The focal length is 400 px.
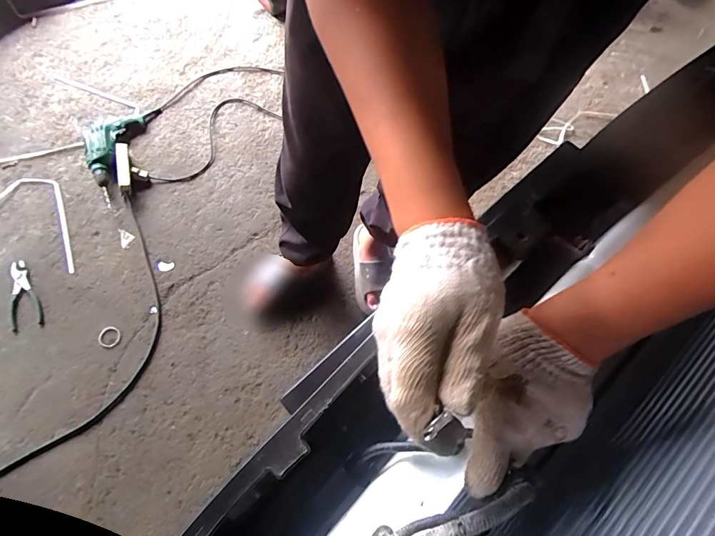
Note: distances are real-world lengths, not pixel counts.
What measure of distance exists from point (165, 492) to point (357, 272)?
27.86 inches

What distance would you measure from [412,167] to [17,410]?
119.6cm

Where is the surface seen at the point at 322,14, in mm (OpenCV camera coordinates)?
(-27, -192, 305)

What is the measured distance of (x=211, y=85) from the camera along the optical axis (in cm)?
130.5

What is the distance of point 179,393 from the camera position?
995 millimetres

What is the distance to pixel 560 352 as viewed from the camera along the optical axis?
0.312 m

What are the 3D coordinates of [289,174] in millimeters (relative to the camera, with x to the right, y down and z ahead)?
(-115, -155, 671)

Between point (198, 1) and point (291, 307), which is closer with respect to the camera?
point (291, 307)

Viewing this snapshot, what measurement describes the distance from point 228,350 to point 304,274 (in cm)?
28.6

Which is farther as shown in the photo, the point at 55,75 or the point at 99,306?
the point at 55,75

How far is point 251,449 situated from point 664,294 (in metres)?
0.965

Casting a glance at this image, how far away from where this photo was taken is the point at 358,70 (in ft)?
0.973

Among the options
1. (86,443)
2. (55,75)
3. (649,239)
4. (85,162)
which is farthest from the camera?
(55,75)

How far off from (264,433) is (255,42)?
1.264 metres

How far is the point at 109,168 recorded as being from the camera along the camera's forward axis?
3.701 feet

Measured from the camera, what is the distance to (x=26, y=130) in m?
1.254

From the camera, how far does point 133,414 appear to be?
978mm

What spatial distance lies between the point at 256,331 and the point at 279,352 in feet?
0.272

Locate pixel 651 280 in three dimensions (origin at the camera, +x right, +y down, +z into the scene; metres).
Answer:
(0.195, 0.008, 0.278)

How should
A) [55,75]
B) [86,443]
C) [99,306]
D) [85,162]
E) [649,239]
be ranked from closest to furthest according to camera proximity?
[649,239] → [86,443] → [99,306] → [85,162] → [55,75]

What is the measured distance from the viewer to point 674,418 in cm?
34.8

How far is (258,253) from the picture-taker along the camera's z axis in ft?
3.720

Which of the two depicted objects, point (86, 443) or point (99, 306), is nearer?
point (86, 443)
